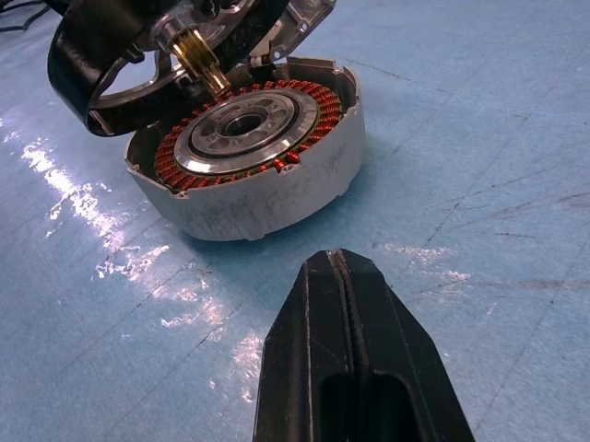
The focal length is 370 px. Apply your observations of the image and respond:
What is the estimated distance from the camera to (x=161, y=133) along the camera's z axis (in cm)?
16.6

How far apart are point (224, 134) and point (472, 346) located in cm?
11.7

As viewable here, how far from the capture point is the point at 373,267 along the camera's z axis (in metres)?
0.09

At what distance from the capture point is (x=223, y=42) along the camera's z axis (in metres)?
0.14

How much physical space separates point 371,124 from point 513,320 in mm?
108

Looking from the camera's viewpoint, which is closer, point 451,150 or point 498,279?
point 498,279

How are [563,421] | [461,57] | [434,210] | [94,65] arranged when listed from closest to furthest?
1. [563,421]
2. [94,65]
3. [434,210]
4. [461,57]

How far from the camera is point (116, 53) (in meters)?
0.10

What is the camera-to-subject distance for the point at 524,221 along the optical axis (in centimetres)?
11.8

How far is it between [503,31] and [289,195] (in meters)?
0.17

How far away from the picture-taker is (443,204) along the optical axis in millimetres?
131

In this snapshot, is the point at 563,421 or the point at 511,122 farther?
the point at 511,122

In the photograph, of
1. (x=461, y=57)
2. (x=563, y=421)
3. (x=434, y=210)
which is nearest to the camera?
(x=563, y=421)

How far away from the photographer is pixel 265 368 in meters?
0.06

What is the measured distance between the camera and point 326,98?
0.15 m

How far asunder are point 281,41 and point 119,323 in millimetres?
142

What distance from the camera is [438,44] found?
0.21 meters

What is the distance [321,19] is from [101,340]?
0.16m

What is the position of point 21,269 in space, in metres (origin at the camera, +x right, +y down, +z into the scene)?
(-0.128, 0.023, 0.172)

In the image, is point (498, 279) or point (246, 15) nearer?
point (498, 279)

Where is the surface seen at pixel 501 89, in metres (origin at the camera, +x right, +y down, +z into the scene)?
(0.098, -0.061, 0.166)

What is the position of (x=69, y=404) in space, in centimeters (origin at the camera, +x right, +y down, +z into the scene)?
(-7.2, 6.1, 11.8)
